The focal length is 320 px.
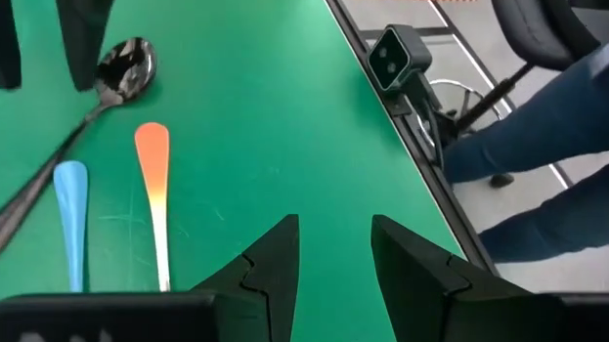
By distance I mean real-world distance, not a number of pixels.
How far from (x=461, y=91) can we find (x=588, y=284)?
40.01 inches

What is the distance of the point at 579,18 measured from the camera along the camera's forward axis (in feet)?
2.581

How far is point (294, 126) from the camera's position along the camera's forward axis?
26.0cm

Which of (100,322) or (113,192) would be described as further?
(113,192)

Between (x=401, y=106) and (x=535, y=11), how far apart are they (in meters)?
0.853

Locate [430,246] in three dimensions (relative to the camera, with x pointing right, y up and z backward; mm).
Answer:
(32, -19, -79)

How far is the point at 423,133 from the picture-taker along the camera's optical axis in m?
0.295

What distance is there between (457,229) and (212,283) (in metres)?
0.243

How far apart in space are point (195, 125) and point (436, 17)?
219.3 centimetres

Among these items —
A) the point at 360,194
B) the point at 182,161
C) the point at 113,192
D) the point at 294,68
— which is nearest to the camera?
the point at 113,192

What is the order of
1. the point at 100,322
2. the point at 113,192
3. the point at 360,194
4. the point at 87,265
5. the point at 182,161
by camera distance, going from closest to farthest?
the point at 100,322 < the point at 87,265 < the point at 113,192 < the point at 182,161 < the point at 360,194

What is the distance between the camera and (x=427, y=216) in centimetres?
25.3

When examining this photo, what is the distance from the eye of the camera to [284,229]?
0.092 m

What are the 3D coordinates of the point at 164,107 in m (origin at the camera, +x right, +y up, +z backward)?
(-0.104, 0.047, -0.236)

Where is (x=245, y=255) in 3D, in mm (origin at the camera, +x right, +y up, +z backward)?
(-14, -20, -75)

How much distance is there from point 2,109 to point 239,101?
0.503ft

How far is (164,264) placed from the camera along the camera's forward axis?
186mm

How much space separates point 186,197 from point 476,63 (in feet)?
6.912

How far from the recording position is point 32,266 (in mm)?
170

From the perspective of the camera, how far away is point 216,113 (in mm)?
246

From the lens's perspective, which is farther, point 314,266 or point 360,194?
point 360,194

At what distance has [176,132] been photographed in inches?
9.04

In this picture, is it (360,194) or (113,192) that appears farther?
(360,194)
